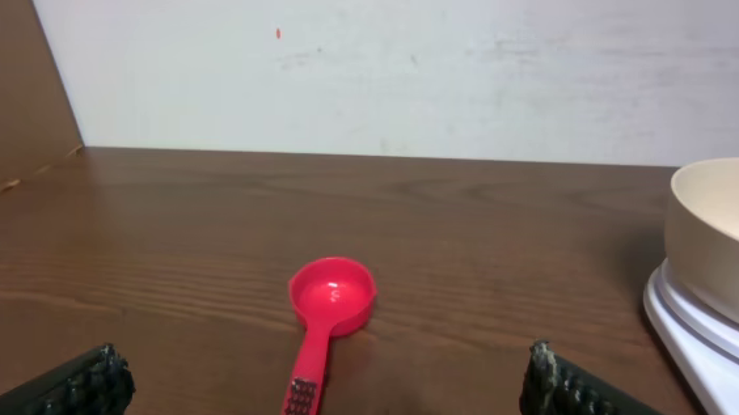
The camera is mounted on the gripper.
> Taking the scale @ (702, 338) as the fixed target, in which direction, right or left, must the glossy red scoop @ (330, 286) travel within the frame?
right
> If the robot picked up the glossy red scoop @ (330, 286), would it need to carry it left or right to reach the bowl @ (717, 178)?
right
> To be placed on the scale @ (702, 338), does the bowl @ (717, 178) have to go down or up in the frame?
down
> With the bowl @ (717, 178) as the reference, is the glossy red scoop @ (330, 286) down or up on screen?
down
